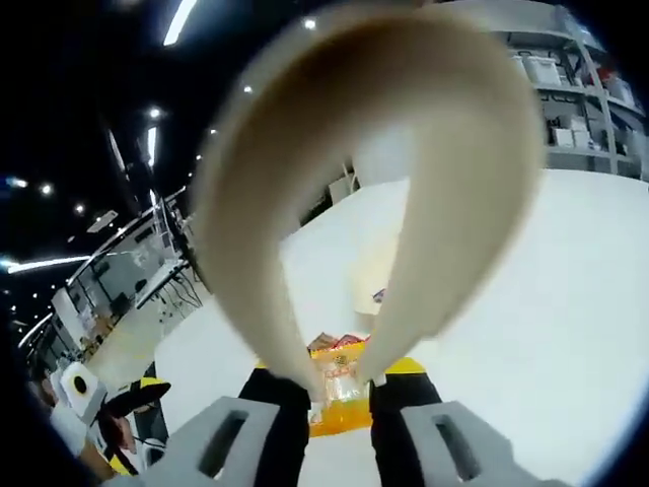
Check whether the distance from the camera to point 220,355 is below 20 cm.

no

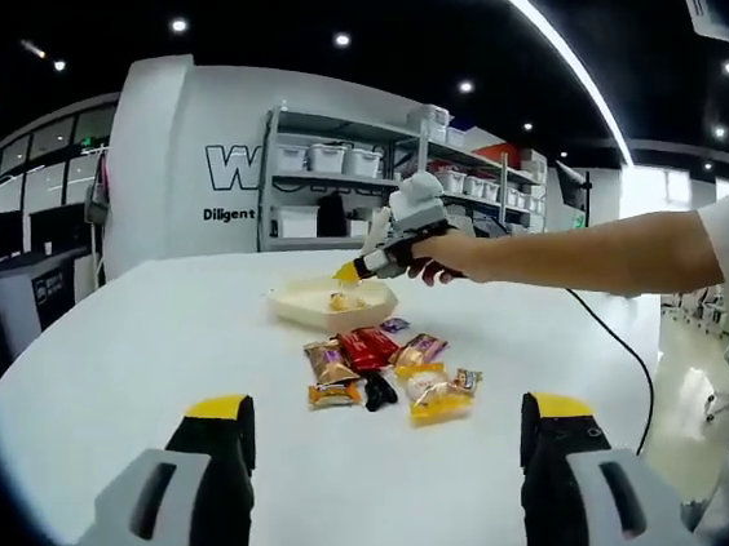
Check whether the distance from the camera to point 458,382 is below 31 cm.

yes

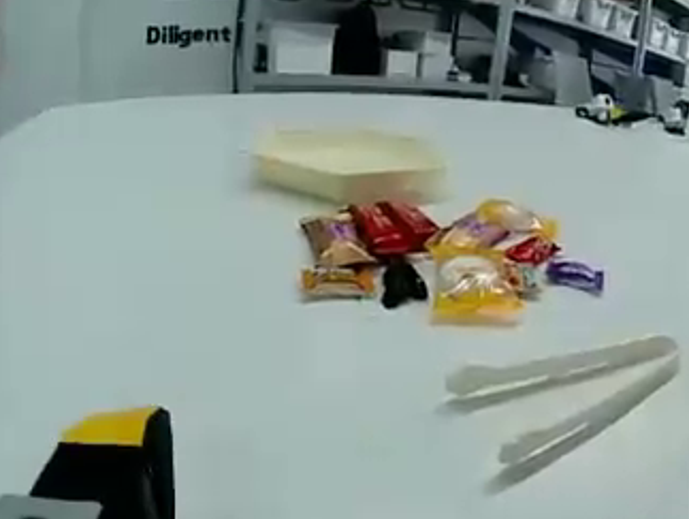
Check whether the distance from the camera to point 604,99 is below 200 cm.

yes

